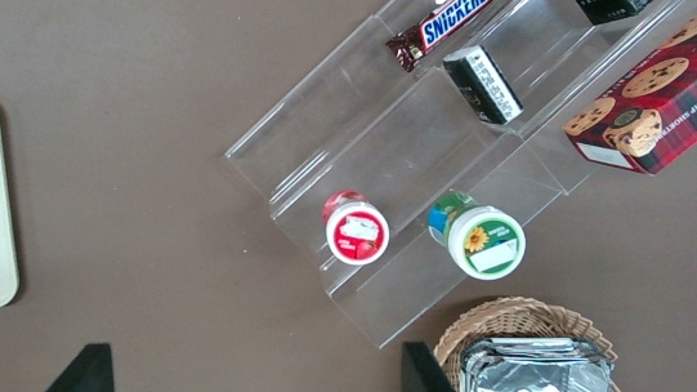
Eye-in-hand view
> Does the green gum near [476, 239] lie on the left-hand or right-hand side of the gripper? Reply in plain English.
I'd say right.
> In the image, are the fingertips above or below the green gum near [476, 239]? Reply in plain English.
The fingertips appear below the green gum near [476, 239] in the image.
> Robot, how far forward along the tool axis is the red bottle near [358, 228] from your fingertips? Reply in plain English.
Approximately 28.0 cm.
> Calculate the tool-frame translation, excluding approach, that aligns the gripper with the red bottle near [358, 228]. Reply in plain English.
Move 6.8 cm right and 2.9 cm down.
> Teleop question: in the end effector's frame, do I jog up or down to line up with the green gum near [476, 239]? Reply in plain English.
It's down.
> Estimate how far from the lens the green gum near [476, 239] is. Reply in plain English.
I'd say 37.4 cm.
